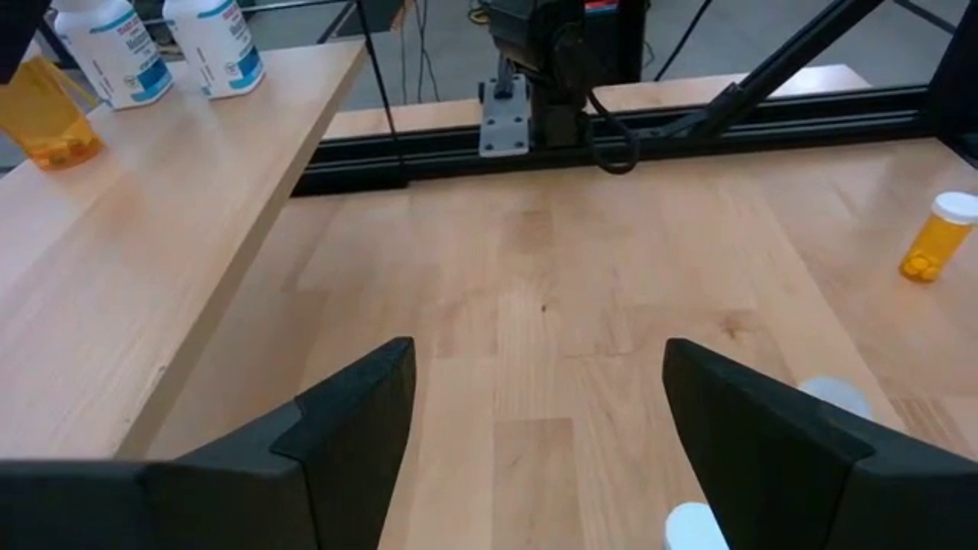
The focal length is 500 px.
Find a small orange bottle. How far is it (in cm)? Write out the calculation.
Pixel: (42, 119)
Edges: (17, 141), (68, 95)
Apparent size = √((68 − 17)² + (141 − 95)²) = 69 px
Physical size ≈ 3.9 cm
Distance = focal length × physical size / apparent size = 500 × 3.9 / 69 = 28.3 cm
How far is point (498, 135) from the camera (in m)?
0.520
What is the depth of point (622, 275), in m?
0.388
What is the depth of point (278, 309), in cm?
40.7
